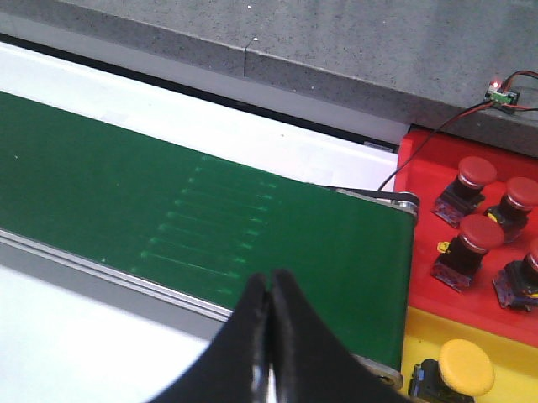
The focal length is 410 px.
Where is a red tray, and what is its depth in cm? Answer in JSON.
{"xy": [432, 170], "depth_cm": 52.7}
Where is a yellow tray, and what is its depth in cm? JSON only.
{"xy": [514, 358], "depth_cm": 35.8}
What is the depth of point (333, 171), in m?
0.513
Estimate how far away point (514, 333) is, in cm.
35.2
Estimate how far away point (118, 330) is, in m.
0.359
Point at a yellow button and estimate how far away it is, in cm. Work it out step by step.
Position in the image: (466, 367)
Edges: (440, 367), (493, 367)
Size in pixels = 493 - 440 = 53 px
True size ~ 3.6 cm
Depth = focal length * true size / size in pixels = 410 * 3.6 / 53 = 27.8 cm
